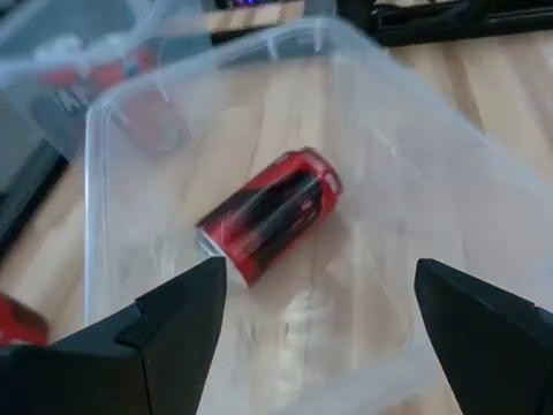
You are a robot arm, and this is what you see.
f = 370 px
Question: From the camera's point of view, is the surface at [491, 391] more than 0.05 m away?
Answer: Yes

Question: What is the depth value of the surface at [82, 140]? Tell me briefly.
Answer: Maybe 0.439 m.

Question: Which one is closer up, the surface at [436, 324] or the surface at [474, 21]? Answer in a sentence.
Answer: That's the surface at [436, 324].

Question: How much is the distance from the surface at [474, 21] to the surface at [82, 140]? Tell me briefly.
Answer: About 0.505 m, straight-line.

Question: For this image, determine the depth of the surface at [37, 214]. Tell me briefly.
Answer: About 0.430 m from the camera.

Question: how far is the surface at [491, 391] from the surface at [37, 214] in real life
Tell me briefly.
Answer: Somewhere around 0.478 m.

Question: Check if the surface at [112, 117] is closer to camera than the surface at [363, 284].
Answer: No

